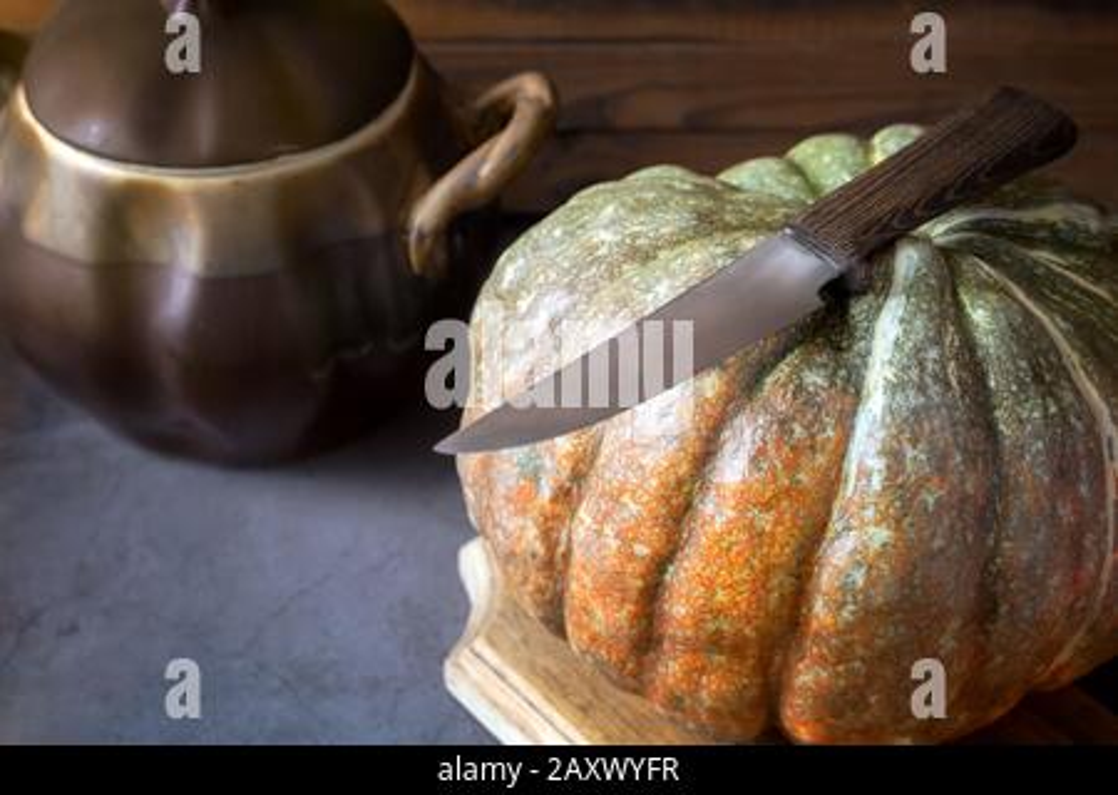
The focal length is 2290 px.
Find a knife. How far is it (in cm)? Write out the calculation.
Location: (798, 262)
Opposite edges: (440, 450), (1052, 108)
Size in the image = √((1052 − 440)² + (450 − 108)²) = 701 px
True size ≈ 25.7 cm
Depth = focal length × true size / size in the image = 2290 × 25.7 / 701 = 84.0 cm
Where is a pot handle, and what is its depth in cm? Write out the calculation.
Location: (485, 162)
Opposite edges: (411, 259), (547, 80)
Size in the image = √((547 − 411)² + (259 − 80)²) = 225 px
True size ≈ 10.2 cm
Depth = focal length × true size / size in the image = 2290 × 10.2 / 225 = 103.8 cm
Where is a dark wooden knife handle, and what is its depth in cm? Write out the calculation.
Location: (937, 175)
Opposite edges: (806, 242), (1062, 113)
Size in the image = √((1062 − 806)² + (242 − 113)²) = 287 px
True size ≈ 10.7 cm
Depth = focal length × true size / size in the image = 2290 × 10.7 / 287 = 85.4 cm
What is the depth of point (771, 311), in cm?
81.7
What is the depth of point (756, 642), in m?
0.85
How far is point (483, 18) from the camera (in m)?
1.23
